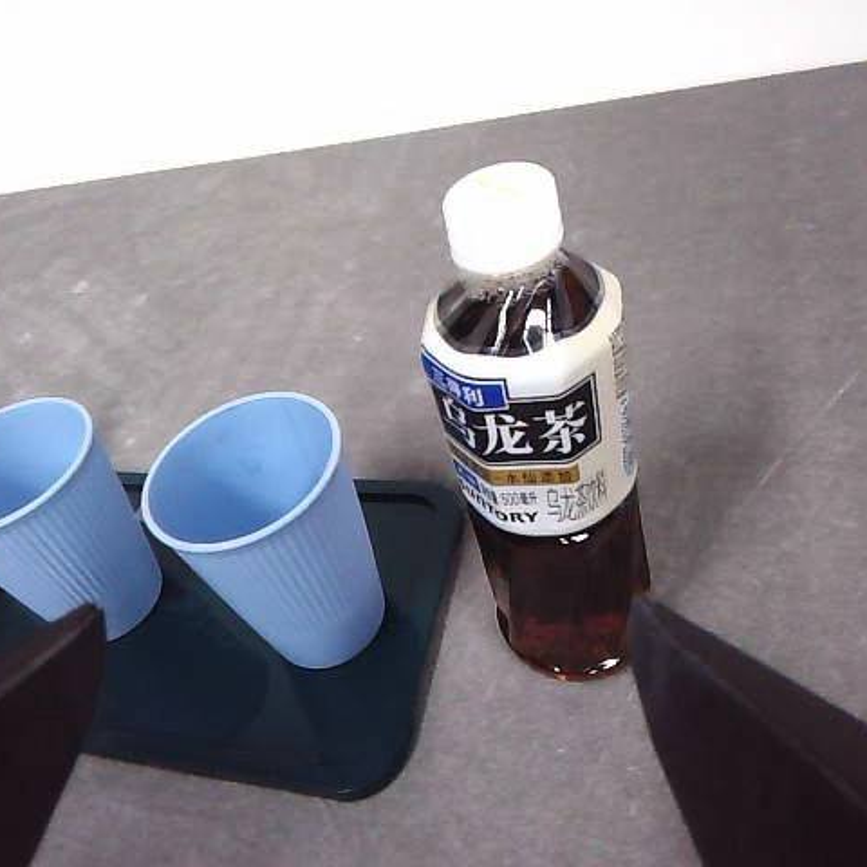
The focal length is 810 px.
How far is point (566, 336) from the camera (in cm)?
22.1
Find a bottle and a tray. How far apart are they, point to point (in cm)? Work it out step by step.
Bottle: pixel (522, 342), depth ≈ 22.2 cm
Tray: pixel (197, 696), depth ≈ 37.4 cm
Gap across the image ≈ 18.9 cm
Depth gap = 37.4 - 22.2 = 15.2 cm
Straight-line distance = sqrt(gap across the image^2 + depth gap^2) = sqrt(18.9^2 + 15.2^2) = 24.3 cm
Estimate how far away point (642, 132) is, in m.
0.621
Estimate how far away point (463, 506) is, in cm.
41.2
